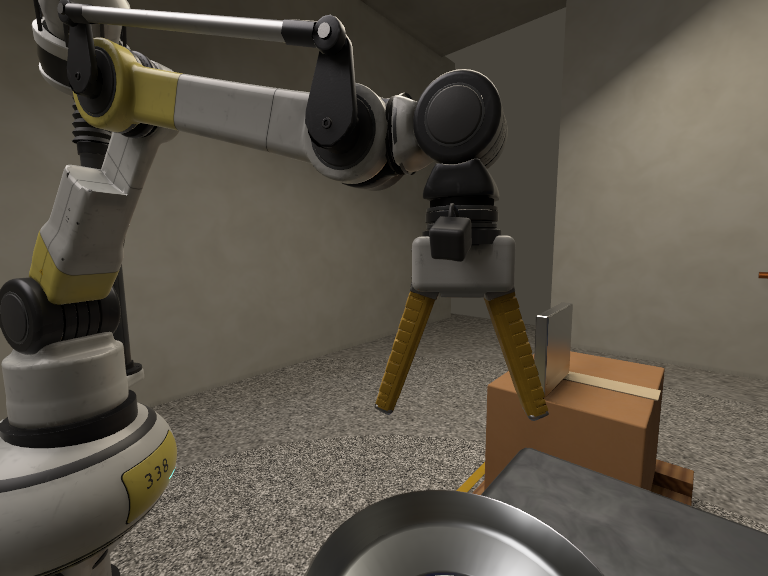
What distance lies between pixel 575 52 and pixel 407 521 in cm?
521.2

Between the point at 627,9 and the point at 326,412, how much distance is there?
5.044 metres

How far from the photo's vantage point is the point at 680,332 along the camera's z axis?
12.370ft

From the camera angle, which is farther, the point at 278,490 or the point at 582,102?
the point at 582,102

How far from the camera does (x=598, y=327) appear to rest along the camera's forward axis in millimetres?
4271

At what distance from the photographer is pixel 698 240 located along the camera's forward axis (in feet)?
11.831

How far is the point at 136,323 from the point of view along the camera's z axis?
2.794 m

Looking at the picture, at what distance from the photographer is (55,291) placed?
0.525 m

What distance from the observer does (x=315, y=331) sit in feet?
13.515

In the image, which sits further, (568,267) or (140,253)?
(568,267)

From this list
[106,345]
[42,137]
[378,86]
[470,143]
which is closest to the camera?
[470,143]

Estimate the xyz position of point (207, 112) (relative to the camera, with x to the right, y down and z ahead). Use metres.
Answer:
(-0.188, -0.187, 0.383)

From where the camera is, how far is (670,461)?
215.3 cm

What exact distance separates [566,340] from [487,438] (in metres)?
0.571

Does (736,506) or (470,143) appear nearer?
(470,143)

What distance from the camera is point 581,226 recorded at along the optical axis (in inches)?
168.70

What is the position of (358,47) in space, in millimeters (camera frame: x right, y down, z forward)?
(-303, -2859, 4274)

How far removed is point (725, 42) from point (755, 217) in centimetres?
165.3

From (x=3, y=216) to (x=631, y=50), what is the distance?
18.438 feet

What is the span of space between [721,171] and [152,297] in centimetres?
525.2

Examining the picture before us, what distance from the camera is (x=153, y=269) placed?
9.358 feet

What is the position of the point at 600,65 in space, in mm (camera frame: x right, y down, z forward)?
(2412, -2478, 4004)

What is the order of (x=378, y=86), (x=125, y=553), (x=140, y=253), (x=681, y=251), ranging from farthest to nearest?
1. (x=378, y=86)
2. (x=681, y=251)
3. (x=140, y=253)
4. (x=125, y=553)
